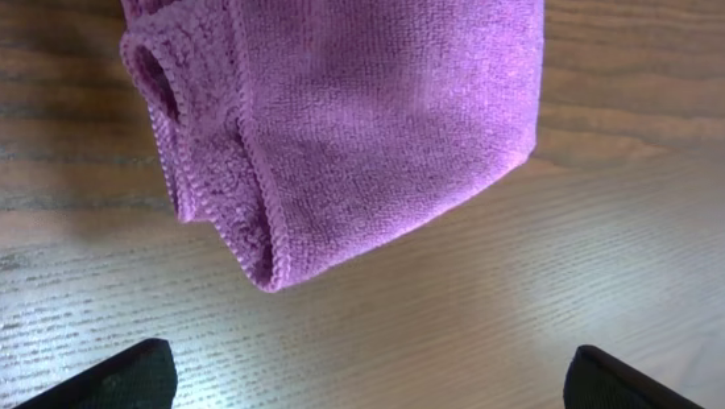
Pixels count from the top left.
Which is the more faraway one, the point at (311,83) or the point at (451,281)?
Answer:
The point at (451,281).
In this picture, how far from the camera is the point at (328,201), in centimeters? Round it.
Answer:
Approx. 13 cm.
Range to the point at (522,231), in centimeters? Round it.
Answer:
Approx. 23 cm.
